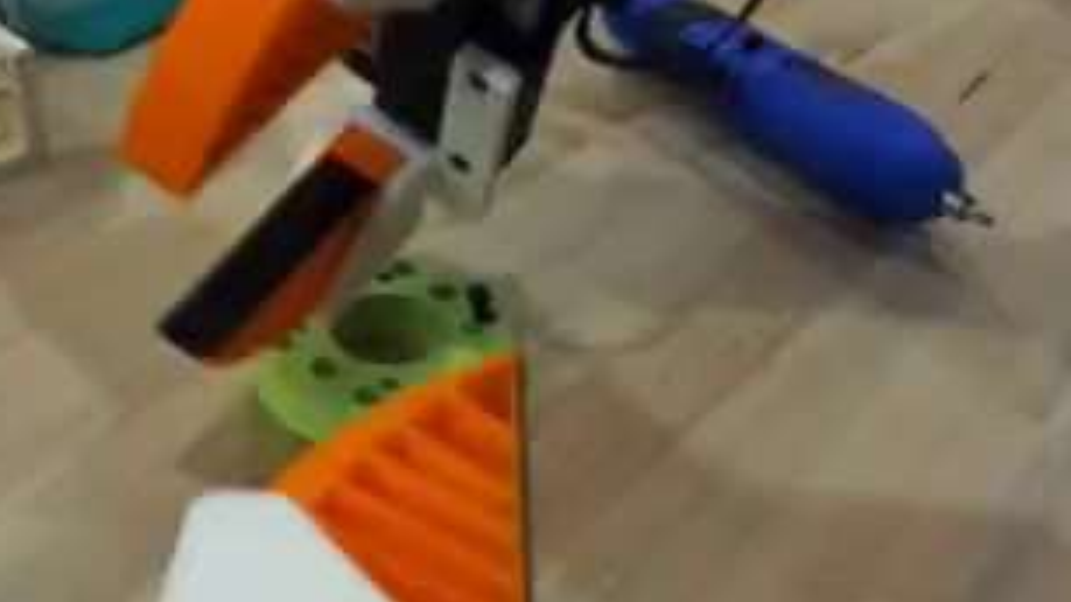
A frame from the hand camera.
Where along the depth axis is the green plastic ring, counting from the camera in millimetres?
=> 437 mm
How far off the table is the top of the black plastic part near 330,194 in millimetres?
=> 88 mm
